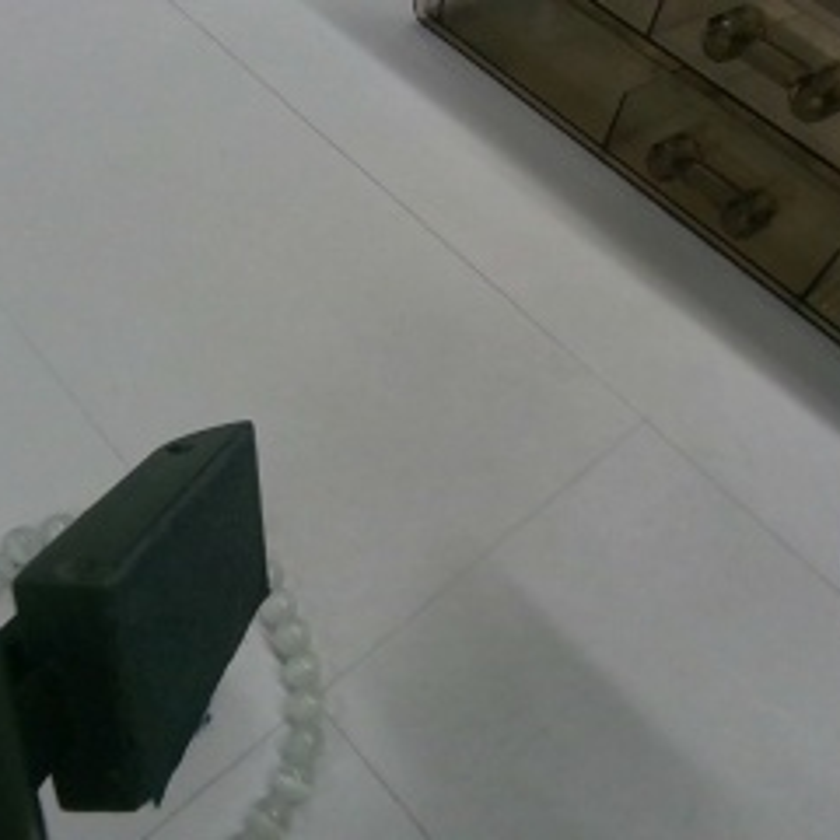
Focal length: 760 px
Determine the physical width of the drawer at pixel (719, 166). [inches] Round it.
1 in
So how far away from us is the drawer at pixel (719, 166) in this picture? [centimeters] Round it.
20 cm
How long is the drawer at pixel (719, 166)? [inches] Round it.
3 in
